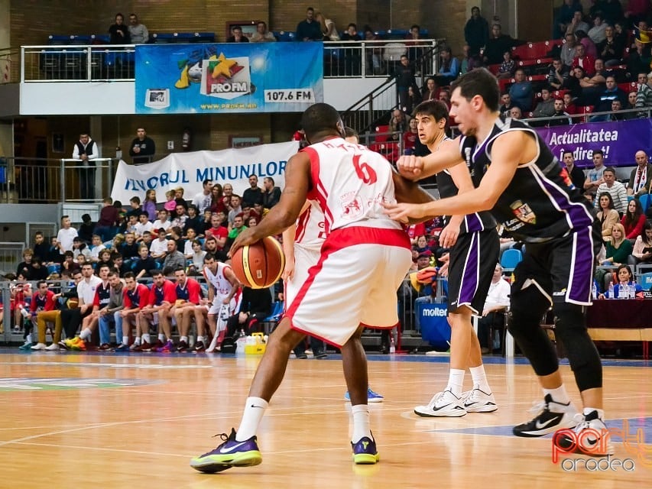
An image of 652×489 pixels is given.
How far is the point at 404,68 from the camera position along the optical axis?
25.3 meters

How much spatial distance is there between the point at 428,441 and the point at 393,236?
4.16ft

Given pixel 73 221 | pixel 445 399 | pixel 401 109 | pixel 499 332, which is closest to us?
pixel 445 399

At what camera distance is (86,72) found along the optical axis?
28.7 meters

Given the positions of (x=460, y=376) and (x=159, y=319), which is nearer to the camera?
(x=460, y=376)

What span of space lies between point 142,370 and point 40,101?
56.2 feet

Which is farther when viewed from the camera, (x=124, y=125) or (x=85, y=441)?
(x=124, y=125)

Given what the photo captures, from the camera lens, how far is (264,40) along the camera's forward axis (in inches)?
1112

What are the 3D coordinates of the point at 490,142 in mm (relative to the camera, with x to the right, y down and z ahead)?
(815, -506, 5562)

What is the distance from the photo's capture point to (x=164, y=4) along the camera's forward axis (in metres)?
31.2

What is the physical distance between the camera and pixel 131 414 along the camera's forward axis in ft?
24.8

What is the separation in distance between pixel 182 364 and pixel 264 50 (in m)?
13.8

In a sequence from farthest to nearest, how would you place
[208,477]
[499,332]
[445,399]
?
1. [499,332]
2. [445,399]
3. [208,477]

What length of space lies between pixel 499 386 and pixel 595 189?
8608 millimetres

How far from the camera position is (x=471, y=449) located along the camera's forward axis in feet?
18.1

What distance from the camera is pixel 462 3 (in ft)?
98.0

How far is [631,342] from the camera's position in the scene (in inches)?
618

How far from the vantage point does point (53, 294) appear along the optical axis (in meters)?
22.2

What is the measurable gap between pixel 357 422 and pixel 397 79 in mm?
20651

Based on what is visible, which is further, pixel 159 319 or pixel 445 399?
pixel 159 319

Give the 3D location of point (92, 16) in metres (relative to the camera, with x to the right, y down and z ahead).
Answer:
(-6.84, -6.69, 32.76)

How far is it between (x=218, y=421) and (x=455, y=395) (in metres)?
1.58

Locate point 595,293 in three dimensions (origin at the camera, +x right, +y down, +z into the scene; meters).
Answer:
(3.83, 0.69, 15.93)
